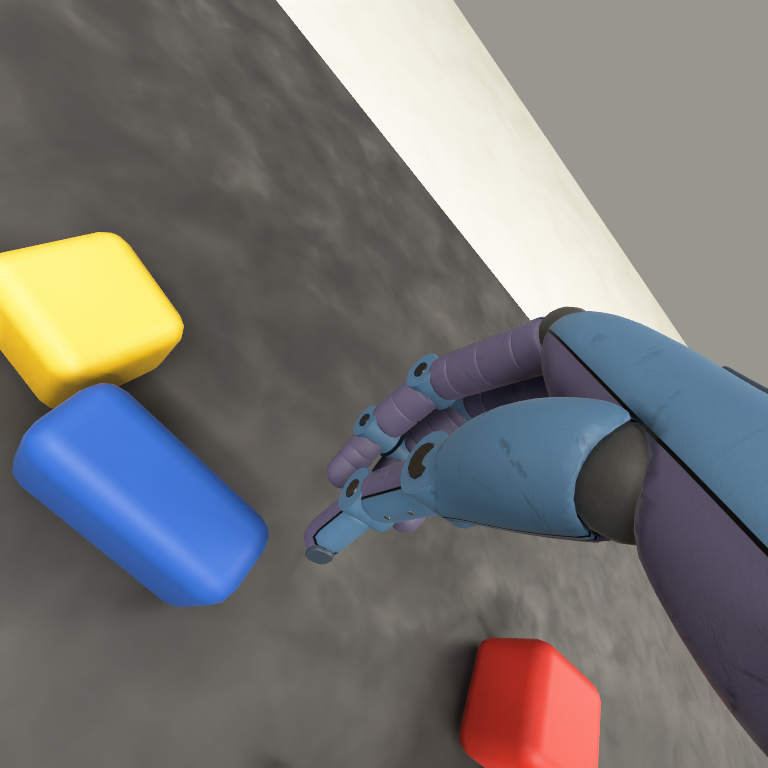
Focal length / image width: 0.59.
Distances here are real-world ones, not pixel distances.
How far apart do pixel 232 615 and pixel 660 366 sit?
19.3 cm

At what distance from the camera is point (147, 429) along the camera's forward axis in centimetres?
15.6

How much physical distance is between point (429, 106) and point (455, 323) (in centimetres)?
248.3

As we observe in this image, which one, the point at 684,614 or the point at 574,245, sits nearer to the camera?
the point at 684,614

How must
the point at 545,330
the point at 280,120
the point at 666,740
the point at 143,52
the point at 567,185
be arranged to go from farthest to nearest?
the point at 567,185 → the point at 666,740 → the point at 280,120 → the point at 143,52 → the point at 545,330

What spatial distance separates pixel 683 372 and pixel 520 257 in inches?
103.28

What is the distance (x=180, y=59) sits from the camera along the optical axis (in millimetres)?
295

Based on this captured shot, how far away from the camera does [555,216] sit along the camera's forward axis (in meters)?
3.159

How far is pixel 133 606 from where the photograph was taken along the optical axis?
0.582 ft

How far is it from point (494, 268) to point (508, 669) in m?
2.188

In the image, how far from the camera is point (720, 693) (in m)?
0.063

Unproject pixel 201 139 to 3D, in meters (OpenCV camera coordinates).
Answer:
(-0.112, -0.150, 0.283)

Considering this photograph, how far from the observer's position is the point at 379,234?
37.0 cm

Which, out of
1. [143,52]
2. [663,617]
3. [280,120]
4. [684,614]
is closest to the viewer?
[684,614]

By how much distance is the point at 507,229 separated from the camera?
8.325 feet

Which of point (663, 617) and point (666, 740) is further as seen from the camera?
point (663, 617)

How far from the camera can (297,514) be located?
236 mm

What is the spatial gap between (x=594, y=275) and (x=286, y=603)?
138.75 inches

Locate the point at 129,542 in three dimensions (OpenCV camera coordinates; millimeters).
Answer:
(-81, 51, 148)

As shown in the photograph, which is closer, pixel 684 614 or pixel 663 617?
pixel 684 614

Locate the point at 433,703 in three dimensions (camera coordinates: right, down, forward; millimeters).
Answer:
(27, 173, 250)

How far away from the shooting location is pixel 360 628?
23.7cm

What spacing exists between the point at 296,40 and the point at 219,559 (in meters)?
0.421
